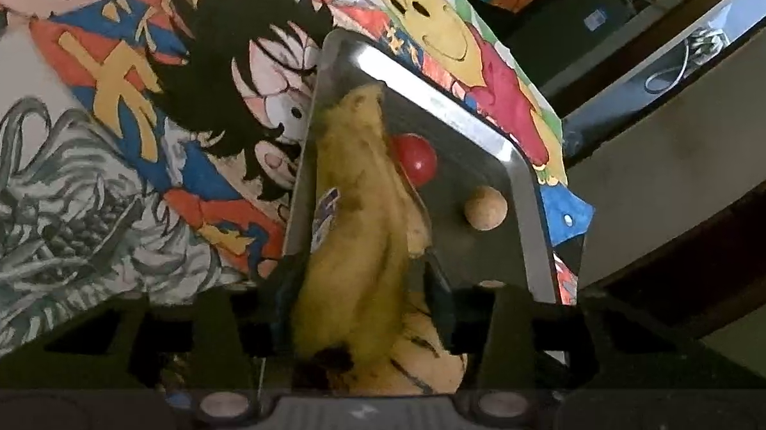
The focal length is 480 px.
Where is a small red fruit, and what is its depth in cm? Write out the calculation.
Location: (414, 151)
Endpoints: (405, 134), (429, 180)
Size in the image = √((429 − 405)² + (180 − 134)²) = 52 px
Physical size ≈ 2.9 cm
Depth = focal length × physical size / size in the image = 480 × 2.9 / 52 = 26.8 cm
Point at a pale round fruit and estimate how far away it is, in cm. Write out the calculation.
Location: (486, 209)
Endpoints: (473, 227), (499, 191)
Size in the image = √((499 − 473)² + (227 − 191)²) = 44 px
Physical size ≈ 2.8 cm
Depth = focal length × physical size / size in the image = 480 × 2.8 / 44 = 30.5 cm
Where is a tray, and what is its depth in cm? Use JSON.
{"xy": [475, 154], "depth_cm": 34.9}
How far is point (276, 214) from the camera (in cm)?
20.1
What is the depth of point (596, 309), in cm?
8.5
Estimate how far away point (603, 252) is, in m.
1.172
